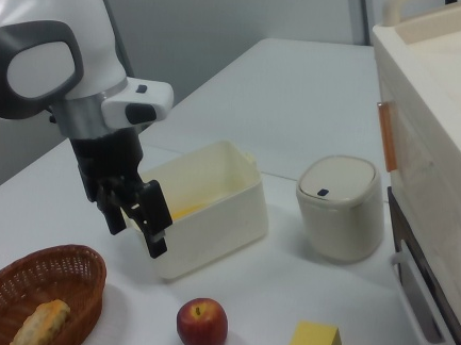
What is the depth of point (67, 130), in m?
0.702
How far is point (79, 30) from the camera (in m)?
0.647
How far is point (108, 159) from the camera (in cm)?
71.8
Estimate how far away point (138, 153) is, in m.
0.745
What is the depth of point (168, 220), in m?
0.743
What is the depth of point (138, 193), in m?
0.717
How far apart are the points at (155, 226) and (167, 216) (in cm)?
1.8
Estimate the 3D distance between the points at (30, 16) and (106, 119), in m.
0.134
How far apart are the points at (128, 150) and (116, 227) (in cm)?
15.2
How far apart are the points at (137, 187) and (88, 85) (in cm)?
13.0
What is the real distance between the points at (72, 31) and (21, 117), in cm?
10.0
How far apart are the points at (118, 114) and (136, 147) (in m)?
0.061
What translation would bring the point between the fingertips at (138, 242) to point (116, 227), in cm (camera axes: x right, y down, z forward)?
-3.3, -1.6, 2.5
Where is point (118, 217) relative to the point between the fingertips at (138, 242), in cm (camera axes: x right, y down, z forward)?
-3.0, -2.9, 2.4
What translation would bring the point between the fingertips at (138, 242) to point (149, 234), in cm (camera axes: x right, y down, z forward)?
2.1, -1.6, -5.5
